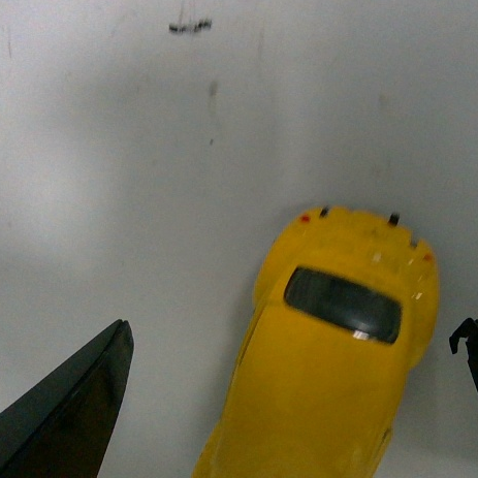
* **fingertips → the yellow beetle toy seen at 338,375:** 21 mm
